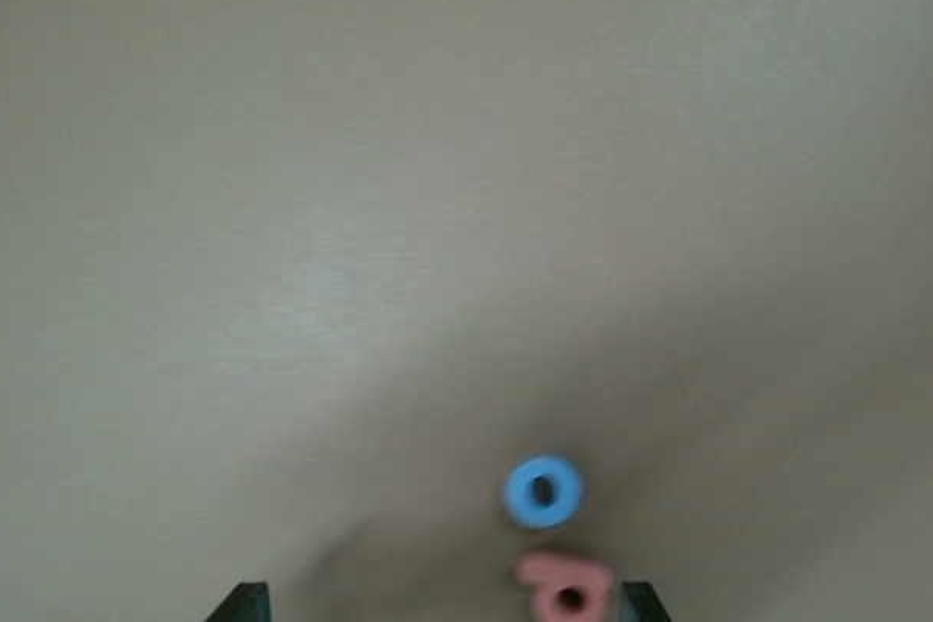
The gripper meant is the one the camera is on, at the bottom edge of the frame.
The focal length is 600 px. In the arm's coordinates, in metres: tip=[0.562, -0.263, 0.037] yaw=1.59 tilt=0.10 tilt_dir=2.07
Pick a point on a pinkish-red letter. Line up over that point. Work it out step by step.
Pinkish-red letter: at (565, 591)
Where the gripper would land: (443, 539)
Gap right in the image ≈ 0.044 m
Gap up in the image ≈ -0.021 m
Image right, in the arm's axes = (cos(yaw), sin(yaw)) = (cos(1.59), sin(1.59)) = (-0.019, 1.000)
Image up, in the arm's axes = (-sin(yaw), cos(yaw)) = (-1.000, -0.019)
Move = gap right × image right + gap up × image up = 0.044 × (-0.019, 1.000) + (-0.021) × (-1.000, -0.019) = (0.020, 0.044) m
New position = tip + move = (0.562, -0.263) + (0.020, 0.044) = (0.582, -0.219) m
Length of the move = √(0.020² + 0.044²) = 0.048 m
Lined up before moving (within 0.02 m)? 0.048 ≥ 0.02, so no
